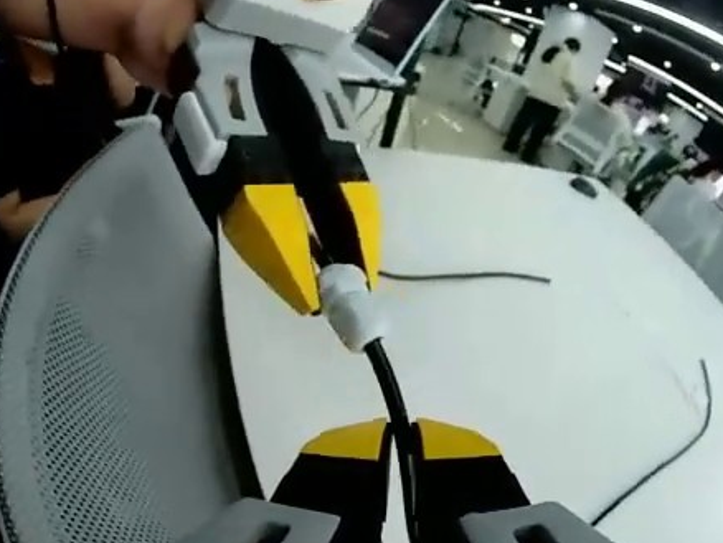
whether the gland seen at (349,301) is farther from the viewer than point (542,37)
Write 1 for yes and 0 for no. Answer: 0
How far away does point (398,167) sit from the point where this was shot, in inches? Just the number. Answer: 25.4
Measure how far the gland seen at (349,301) and point (520,12) are from each other. In inches, please. Just the number. Answer: 262.4
